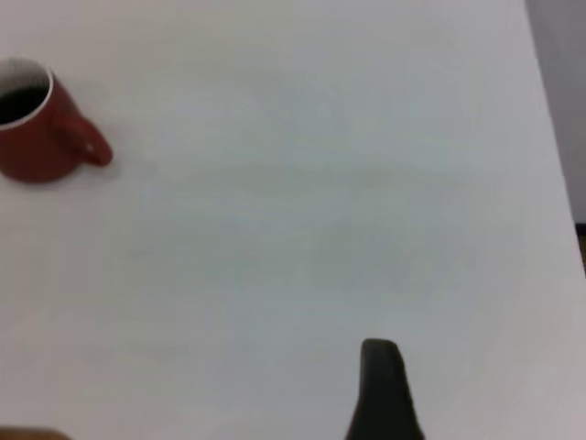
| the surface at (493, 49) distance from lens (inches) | 24.6 |
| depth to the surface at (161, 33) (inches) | 24.6 |
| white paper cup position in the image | no white paper cup visible |
